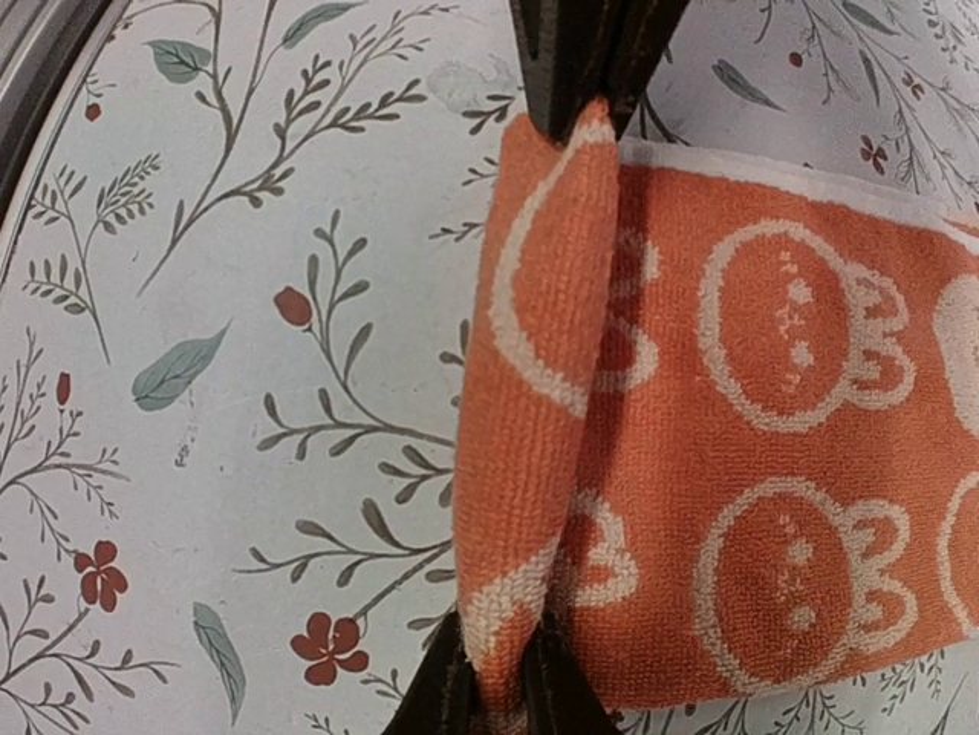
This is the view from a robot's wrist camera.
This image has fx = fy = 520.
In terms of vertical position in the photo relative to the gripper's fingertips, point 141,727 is further down.
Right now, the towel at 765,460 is 0.066 m from the gripper tips.
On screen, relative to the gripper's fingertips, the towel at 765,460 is higher.
